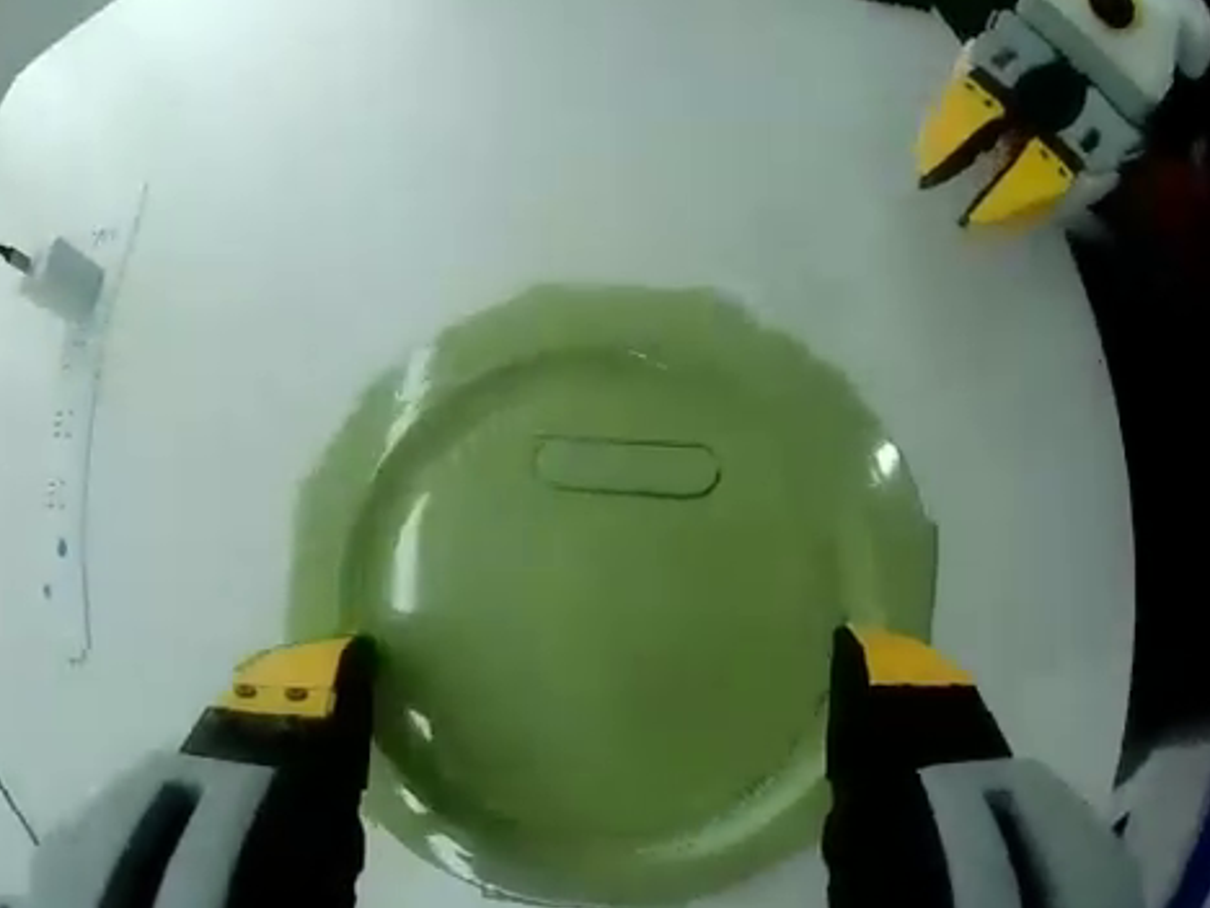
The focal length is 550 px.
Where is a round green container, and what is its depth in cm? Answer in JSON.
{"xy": [614, 609], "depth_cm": 11.5}
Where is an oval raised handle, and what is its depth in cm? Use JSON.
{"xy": [626, 464], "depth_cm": 12.3}
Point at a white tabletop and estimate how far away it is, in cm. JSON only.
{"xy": [513, 133], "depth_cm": 24.0}
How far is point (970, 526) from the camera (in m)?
0.188
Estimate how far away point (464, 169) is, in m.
0.236
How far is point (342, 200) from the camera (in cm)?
23.5
